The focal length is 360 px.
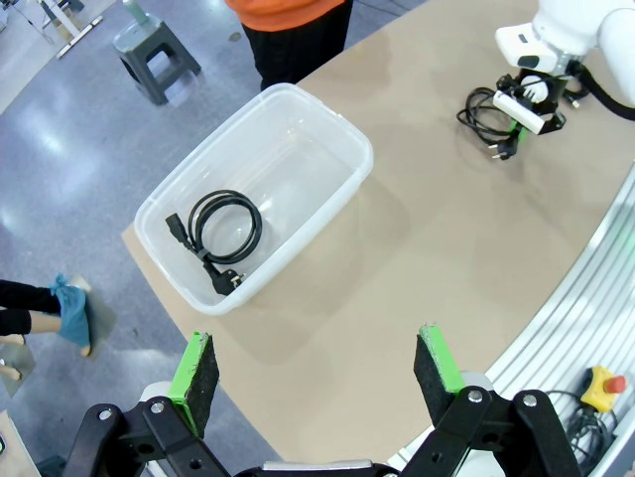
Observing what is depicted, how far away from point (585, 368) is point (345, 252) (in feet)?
1.948

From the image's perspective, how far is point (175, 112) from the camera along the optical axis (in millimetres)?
1798

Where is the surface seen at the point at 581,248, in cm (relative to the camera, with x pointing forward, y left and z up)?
(51.8, -47.4, -0.6)

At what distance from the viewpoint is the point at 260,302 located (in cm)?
55.9

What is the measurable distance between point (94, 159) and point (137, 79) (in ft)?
1.726

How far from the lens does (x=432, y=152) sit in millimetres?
592

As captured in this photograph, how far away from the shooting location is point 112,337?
150.4cm

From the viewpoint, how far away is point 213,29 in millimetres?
1950

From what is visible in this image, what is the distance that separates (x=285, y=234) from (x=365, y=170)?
0.566ft

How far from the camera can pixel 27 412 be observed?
1436mm

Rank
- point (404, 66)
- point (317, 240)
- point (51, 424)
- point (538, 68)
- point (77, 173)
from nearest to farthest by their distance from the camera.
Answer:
point (538, 68) → point (317, 240) → point (404, 66) → point (51, 424) → point (77, 173)

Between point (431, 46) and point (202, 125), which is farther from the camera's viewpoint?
point (202, 125)

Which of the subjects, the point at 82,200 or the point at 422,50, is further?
the point at 82,200

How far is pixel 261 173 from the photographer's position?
60.5 cm

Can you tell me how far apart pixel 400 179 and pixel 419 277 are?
0.549ft

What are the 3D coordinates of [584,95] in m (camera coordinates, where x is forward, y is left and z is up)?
(0.570, -0.579, 0.321)

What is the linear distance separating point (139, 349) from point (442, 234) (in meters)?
1.454

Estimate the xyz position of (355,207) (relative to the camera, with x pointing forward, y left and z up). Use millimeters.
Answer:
(581, -65, 62)

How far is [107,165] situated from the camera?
177.7cm

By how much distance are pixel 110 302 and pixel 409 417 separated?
1.560 metres

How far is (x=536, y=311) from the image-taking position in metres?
0.505

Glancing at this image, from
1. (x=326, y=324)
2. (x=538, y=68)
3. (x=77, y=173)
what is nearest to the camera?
(x=538, y=68)

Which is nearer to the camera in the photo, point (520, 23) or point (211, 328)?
point (211, 328)
